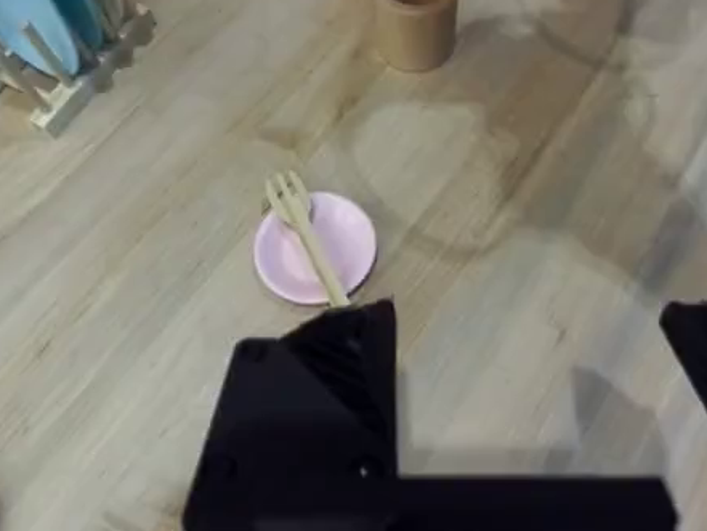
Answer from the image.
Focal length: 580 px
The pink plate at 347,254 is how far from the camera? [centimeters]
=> approx. 38.2cm
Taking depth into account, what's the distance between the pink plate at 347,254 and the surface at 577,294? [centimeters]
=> approx. 15.1cm
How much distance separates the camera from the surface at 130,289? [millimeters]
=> approx. 394mm
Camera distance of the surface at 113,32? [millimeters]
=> approx. 450mm
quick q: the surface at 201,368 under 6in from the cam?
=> no
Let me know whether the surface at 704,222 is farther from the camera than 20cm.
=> yes
